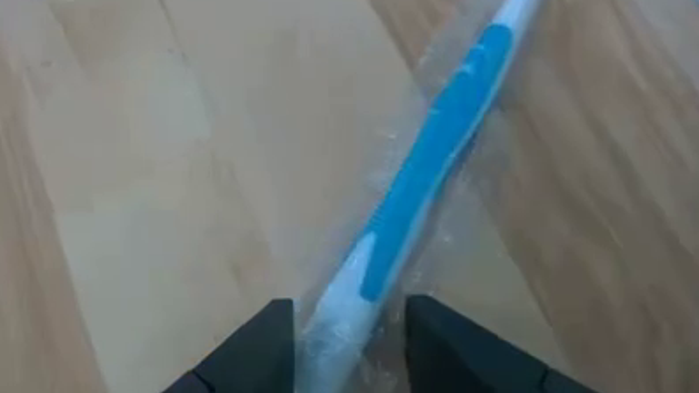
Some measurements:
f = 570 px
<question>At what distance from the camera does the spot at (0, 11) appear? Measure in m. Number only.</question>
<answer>0.144</answer>
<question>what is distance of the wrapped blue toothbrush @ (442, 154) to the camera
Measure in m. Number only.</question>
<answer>0.114</answer>
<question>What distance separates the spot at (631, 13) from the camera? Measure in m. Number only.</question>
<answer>0.121</answer>
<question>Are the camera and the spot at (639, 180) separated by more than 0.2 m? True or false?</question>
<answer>false</answer>
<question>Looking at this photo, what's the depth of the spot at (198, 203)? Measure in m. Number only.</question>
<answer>0.124</answer>
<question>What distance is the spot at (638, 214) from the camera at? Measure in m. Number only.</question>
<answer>0.111</answer>
